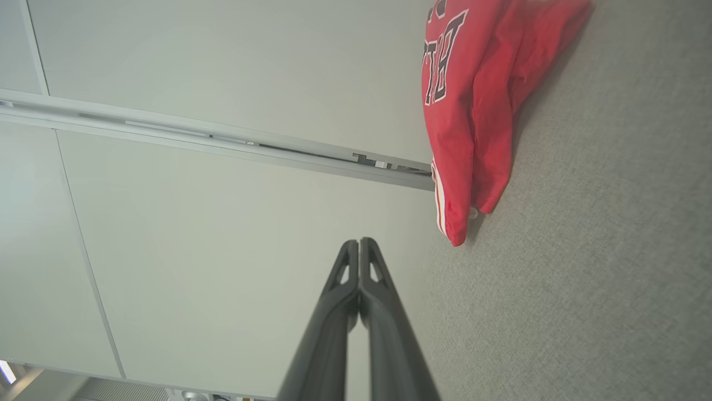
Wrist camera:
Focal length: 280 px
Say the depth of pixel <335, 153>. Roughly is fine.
732 mm.
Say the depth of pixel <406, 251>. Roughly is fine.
812 mm.
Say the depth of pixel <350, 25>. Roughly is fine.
645 mm.
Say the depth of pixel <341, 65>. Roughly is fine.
671 mm.
